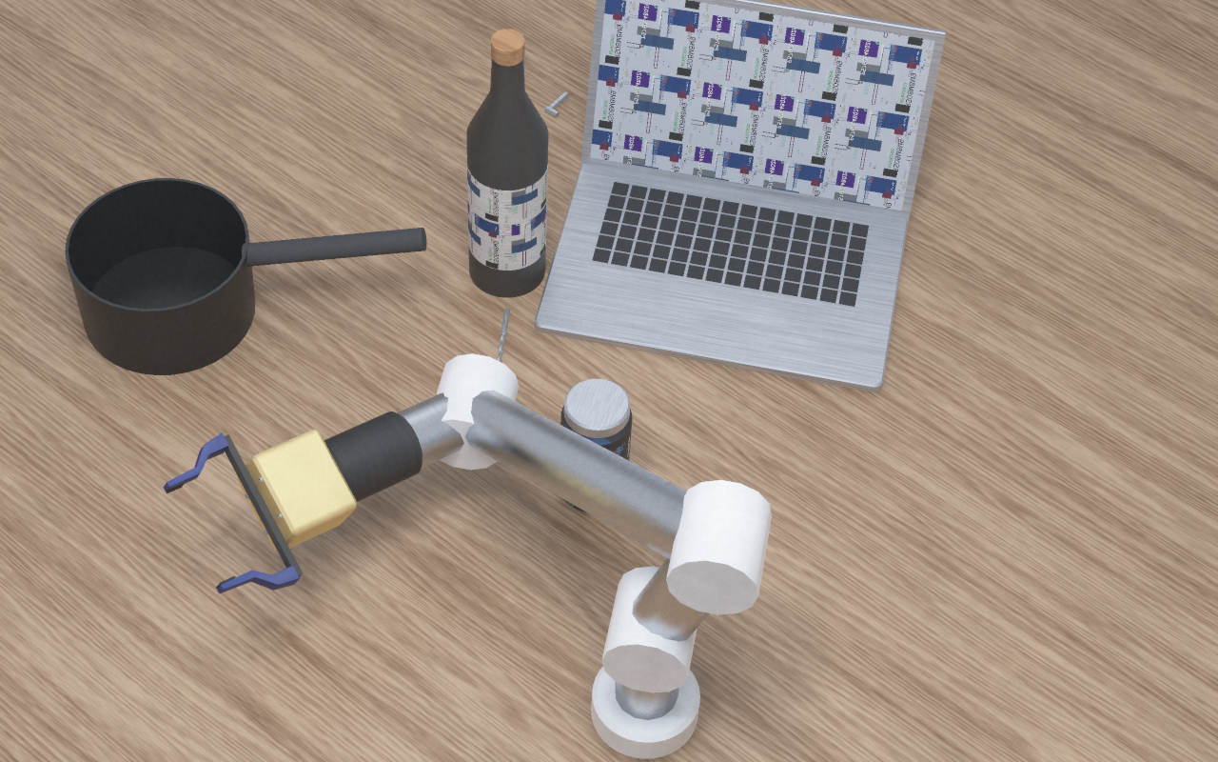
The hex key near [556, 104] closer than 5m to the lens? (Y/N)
Y
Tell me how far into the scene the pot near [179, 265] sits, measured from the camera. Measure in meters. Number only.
2.11
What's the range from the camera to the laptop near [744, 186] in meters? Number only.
2.19
